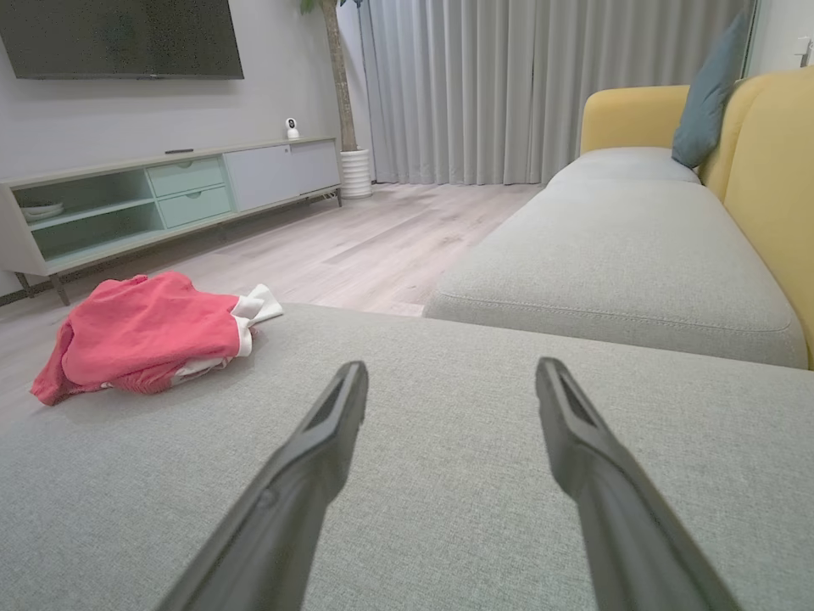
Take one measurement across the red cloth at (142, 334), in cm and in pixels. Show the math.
True size ≈ 18.5 cm
Edge pixels: (56, 345), (237, 323)
Size in pixels = √((237 − 56)² + (345 − 323)²) = 182 px
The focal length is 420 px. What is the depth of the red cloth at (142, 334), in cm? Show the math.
Distance from the camera = focal length × true size / size in pixels = 420 × 18.5 / 182 = 42.7 cm
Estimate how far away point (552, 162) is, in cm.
356.3
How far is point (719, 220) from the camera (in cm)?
94.4
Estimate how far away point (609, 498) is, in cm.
7.0
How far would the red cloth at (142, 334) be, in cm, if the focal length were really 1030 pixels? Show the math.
Distance from the camera = focal length × true size / size in pixels = 1030 × 18.5 / 182 = 104.7 cm
